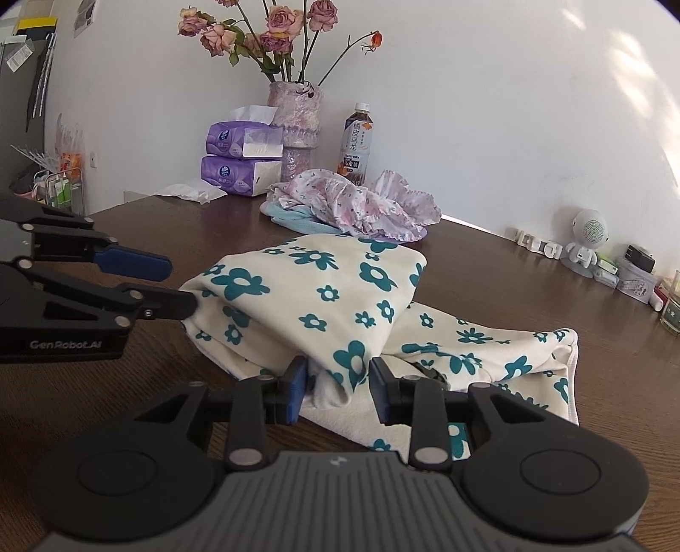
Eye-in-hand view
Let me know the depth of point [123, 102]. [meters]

Around 0.947 m.

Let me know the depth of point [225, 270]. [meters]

Around 0.181 m.

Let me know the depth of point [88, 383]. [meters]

Around 0.151 m.

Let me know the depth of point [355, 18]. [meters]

Around 0.536 m.

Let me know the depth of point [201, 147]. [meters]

Around 0.873 m.

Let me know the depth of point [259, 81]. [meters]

Around 0.708 m.

